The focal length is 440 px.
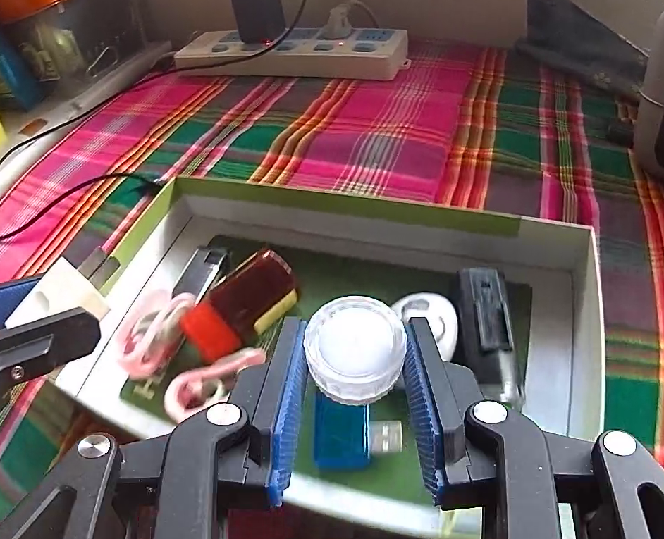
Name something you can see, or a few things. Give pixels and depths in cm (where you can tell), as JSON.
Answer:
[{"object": "red-capped bottle", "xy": [244, 303], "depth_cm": 19.2}, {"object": "box", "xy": [353, 208], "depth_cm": 22.4}, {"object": "clear round lidded jar", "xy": [354, 349]}]

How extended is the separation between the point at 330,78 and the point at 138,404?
327 millimetres

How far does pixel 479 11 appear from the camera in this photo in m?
0.375

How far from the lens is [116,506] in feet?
0.210

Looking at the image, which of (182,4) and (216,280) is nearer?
(216,280)

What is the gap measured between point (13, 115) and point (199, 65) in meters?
0.320

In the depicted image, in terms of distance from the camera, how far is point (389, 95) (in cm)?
35.1

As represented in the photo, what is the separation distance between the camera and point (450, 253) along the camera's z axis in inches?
8.76

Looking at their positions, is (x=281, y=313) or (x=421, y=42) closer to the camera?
(x=281, y=313)

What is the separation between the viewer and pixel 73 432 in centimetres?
18.8

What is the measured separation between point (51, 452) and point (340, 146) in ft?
0.893

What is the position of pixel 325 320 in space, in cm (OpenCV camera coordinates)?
(-0.2, 1.4, 11.7)

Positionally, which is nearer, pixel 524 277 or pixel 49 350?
pixel 49 350

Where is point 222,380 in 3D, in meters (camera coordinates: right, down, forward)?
(-0.048, 0.049, 0.184)

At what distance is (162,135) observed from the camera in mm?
358

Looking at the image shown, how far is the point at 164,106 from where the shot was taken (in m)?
0.397

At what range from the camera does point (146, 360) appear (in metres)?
0.189

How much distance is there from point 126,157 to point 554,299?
13.61 inches
